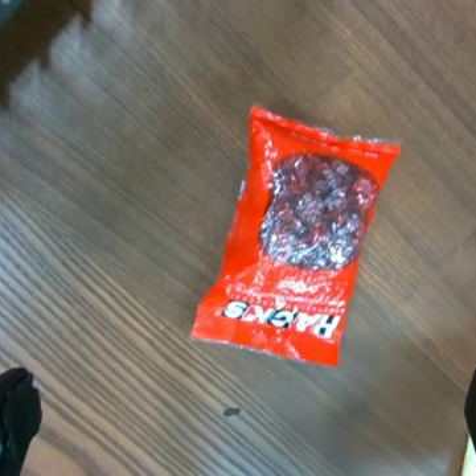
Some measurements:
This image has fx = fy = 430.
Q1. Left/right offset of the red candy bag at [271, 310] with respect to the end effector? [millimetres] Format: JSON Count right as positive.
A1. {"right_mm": 13}

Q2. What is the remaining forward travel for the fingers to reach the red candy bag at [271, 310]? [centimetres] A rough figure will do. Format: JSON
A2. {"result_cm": 18}

